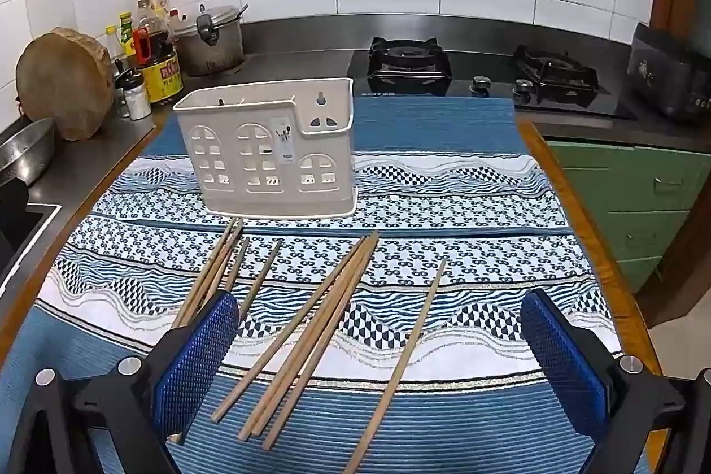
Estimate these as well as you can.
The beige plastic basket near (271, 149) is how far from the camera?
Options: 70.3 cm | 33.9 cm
33.9 cm
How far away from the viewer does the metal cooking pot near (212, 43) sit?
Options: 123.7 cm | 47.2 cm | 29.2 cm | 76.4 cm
76.4 cm
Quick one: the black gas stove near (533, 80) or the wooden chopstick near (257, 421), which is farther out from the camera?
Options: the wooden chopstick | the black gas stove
the black gas stove
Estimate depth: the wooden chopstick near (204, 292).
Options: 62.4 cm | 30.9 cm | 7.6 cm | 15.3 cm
30.9 cm
